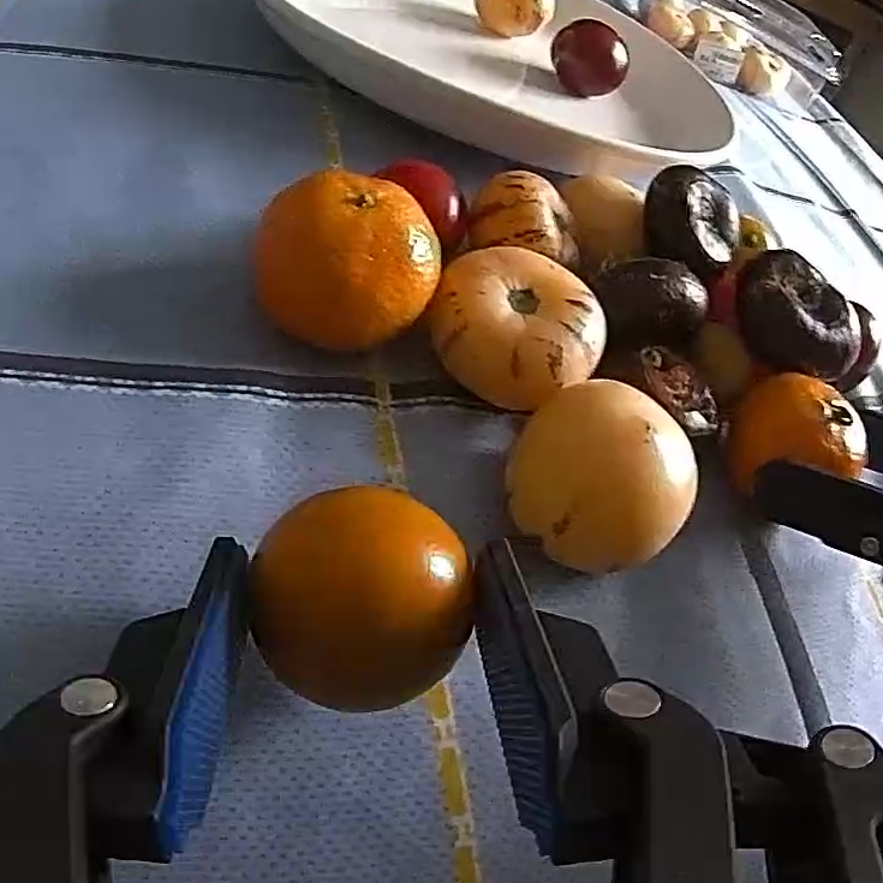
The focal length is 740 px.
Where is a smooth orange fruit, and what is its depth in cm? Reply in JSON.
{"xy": [359, 618], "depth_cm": 10.5}
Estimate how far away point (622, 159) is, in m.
0.256
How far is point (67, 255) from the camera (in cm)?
19.2
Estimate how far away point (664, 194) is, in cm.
21.6
